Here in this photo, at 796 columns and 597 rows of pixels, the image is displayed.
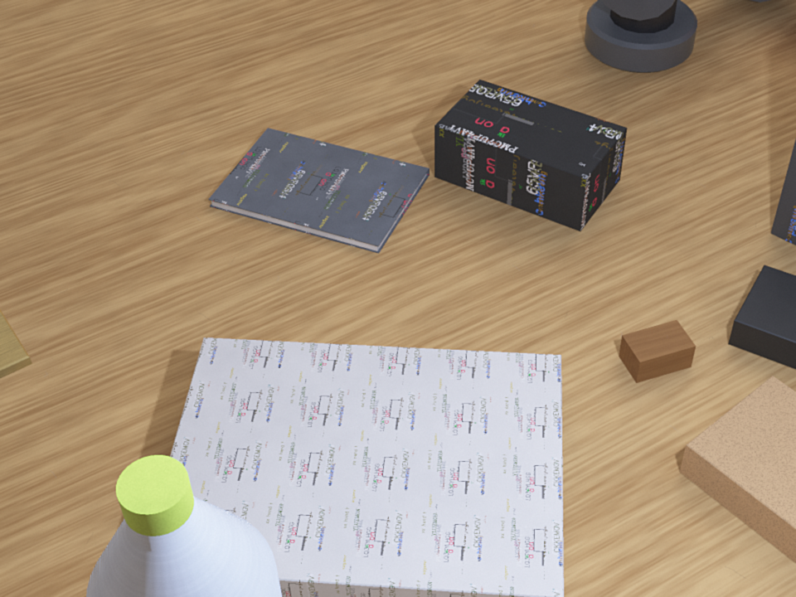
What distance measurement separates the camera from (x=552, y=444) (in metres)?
0.82

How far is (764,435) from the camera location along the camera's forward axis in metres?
0.84

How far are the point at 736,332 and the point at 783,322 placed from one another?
37mm

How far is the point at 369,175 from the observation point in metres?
1.10

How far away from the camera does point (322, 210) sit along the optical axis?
106.9cm

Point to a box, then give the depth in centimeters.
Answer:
(529, 153), 103.5 centimeters

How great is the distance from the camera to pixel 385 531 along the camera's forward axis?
30.33 inches

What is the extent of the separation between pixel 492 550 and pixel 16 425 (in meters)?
0.40

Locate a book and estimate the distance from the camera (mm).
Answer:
(321,189), 1090 mm

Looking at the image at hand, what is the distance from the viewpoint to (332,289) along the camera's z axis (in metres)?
1.01

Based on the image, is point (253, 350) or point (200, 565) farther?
point (253, 350)

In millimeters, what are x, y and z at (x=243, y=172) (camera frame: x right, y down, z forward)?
(-147, -120, 1112)

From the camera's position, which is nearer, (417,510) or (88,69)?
(417,510)

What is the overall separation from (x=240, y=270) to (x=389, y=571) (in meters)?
0.37

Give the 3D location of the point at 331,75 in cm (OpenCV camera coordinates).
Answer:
(-7.0, -23.5, 123.7)

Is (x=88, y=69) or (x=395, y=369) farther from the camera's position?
(x=88, y=69)

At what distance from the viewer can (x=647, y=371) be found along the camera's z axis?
919 mm

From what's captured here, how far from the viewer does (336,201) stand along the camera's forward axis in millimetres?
1077

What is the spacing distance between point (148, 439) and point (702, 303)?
46.8 cm
